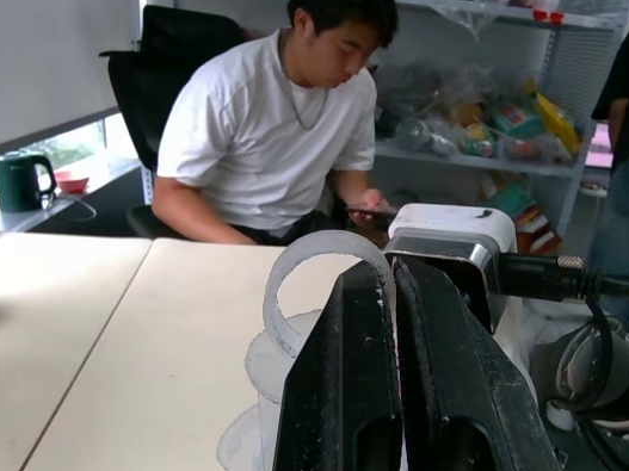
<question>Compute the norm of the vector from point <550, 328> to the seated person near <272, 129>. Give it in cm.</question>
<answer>75.9cm</answer>
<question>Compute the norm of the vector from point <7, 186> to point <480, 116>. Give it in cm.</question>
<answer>140.9cm</answer>
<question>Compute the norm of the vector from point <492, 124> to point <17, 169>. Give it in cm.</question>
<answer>140.8cm</answer>
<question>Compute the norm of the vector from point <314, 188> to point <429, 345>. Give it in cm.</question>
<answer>96.0cm</answer>
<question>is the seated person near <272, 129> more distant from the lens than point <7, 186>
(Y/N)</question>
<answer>N</answer>
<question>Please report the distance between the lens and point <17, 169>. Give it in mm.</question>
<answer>1264mm</answer>
